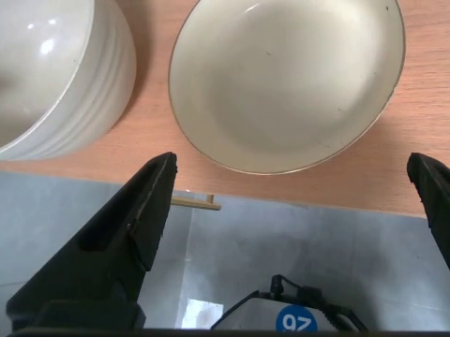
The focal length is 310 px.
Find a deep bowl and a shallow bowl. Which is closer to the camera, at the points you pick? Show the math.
Deep bowl: at (37, 76), depth ≈ 26.8 cm
Shallow bowl: at (287, 84), depth ≈ 21.9 cm
Compare the depths: 21.9 < 26.8
Answer: shallow bowl
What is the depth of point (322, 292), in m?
0.958
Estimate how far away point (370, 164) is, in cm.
19.0
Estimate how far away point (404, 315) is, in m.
0.889
